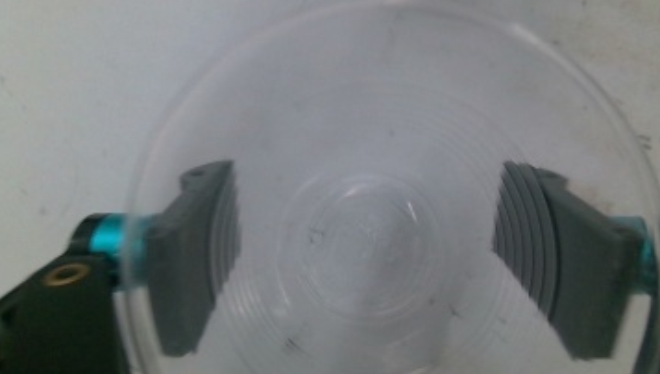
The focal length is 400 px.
The distance from the camera to pixel (629,291) is seven centimetres.
The distance from pixel (525,73) to pixel (572,58) is two centimetres.
Behind pixel (191,278), at a greater camera distance, sits pixel (152,87), by eight centimetres.
Pixel (191,278) and pixel (152,87) sit about eleven centimetres from each other.
As the crow flies, pixel (416,132) to pixel (185,17) is eleven centimetres.
Pixel (185,17) has a depth from the camera of seventeen centimetres.
Pixel (572,58) has a depth from the camera of fifteen centimetres.
